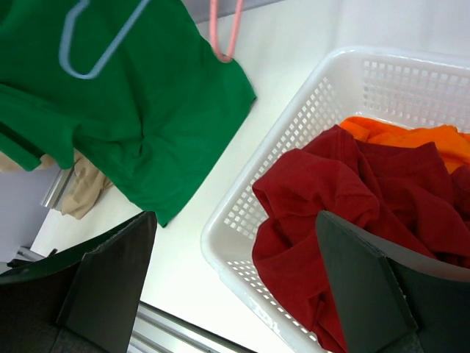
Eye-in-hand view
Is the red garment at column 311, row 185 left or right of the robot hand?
I'm going with right.
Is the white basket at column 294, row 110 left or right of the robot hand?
I'm going with right.
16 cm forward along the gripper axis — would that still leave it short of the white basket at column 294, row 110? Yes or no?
Yes.
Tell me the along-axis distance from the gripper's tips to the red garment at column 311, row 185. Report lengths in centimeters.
Roughly 8.0 cm ahead of the tips.
